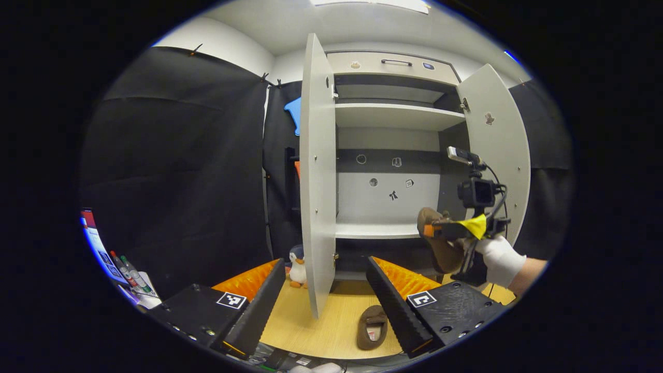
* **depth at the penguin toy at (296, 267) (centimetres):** 69.2
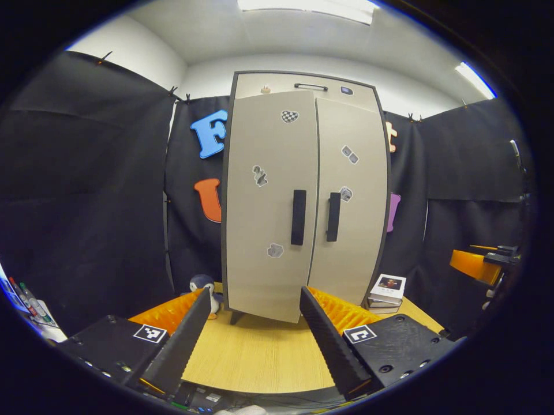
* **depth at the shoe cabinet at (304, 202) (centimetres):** 42.5
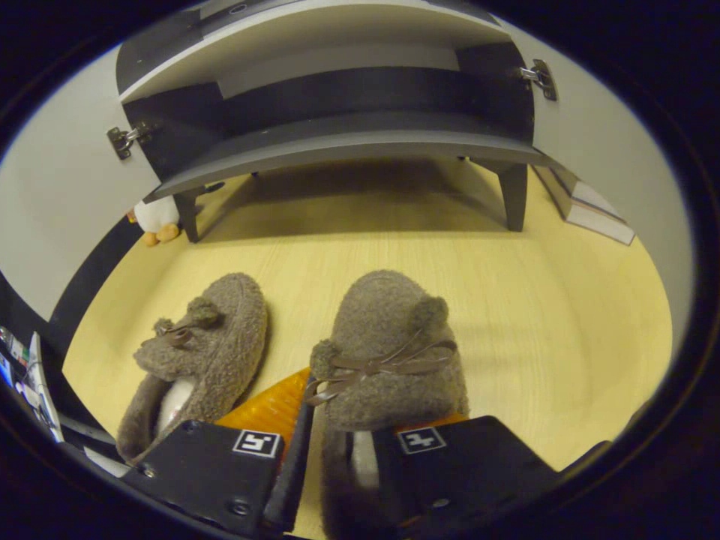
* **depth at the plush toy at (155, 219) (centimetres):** 32.1
